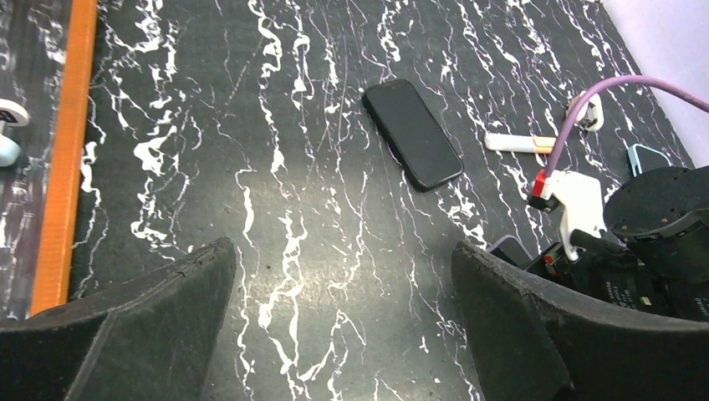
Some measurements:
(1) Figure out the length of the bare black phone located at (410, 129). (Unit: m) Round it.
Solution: Looks like 0.15 m.
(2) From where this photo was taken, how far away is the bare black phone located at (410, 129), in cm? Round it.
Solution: 45 cm from the camera.
